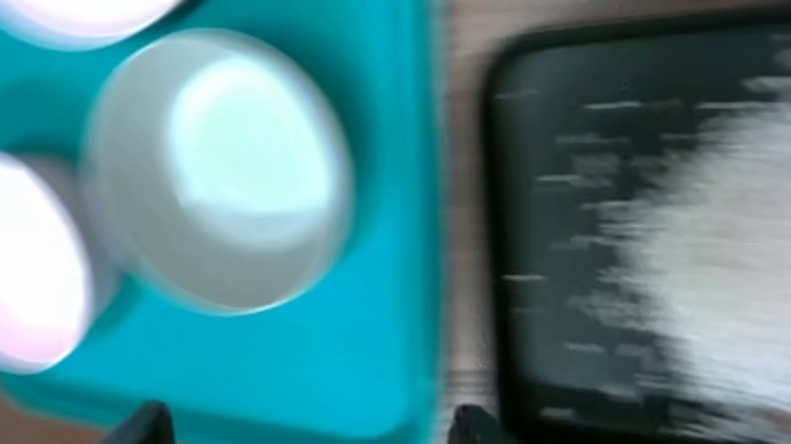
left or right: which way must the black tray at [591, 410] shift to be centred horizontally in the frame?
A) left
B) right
A
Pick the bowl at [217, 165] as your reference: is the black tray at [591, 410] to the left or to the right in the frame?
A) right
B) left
A
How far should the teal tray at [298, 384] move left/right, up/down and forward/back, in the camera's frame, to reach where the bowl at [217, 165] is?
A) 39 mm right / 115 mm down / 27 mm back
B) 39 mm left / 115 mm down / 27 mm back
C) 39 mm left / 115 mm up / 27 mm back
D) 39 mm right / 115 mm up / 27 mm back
C
